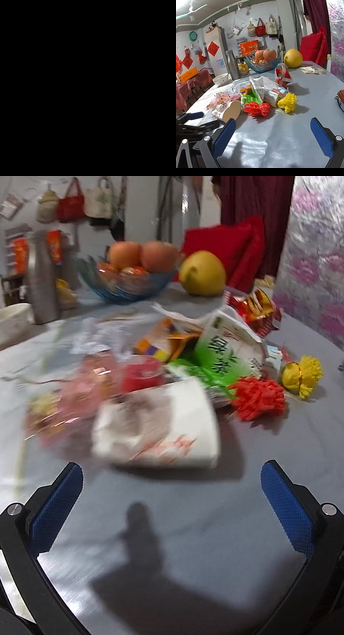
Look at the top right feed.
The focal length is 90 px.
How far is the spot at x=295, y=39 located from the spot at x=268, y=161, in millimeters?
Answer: approx. 2855 mm
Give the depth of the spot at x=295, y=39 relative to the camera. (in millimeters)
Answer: approx. 2365 mm
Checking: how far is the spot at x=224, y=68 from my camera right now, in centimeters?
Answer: approx. 304.1 cm
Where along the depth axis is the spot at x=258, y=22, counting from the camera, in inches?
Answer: approx. 99.9 in
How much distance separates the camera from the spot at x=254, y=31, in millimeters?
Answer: approx. 2649 mm
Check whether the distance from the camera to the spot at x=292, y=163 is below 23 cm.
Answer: yes
